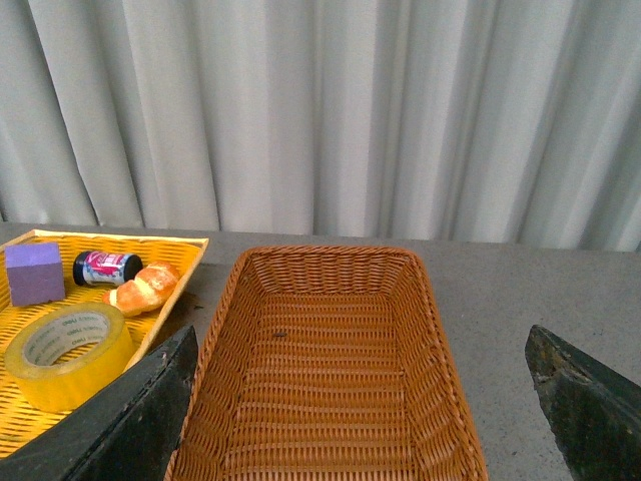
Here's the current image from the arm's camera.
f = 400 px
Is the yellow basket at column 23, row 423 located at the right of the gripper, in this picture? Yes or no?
No.
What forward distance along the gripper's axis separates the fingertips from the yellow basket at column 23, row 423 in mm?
169 millimeters.
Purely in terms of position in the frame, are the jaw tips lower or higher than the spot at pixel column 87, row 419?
Higher.
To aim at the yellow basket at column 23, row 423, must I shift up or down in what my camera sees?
Down.
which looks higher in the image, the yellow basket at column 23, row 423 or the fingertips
The fingertips.
